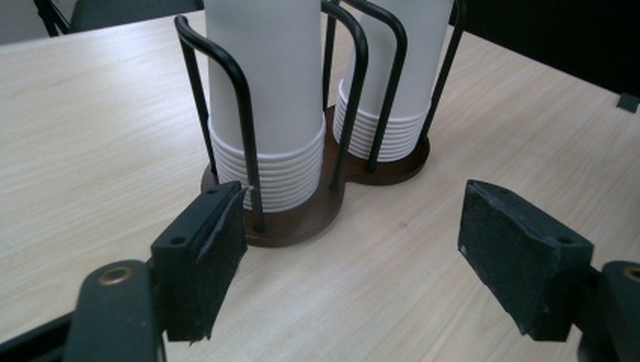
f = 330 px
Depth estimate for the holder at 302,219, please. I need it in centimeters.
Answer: 22.6 centimeters
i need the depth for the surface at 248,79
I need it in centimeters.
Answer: 16.0 centimeters
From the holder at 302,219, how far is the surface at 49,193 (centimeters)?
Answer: 18.6 centimeters
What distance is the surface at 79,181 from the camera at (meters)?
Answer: 0.246 meters
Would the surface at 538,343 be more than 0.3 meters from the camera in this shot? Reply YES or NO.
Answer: NO
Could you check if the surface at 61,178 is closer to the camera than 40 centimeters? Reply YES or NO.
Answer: YES
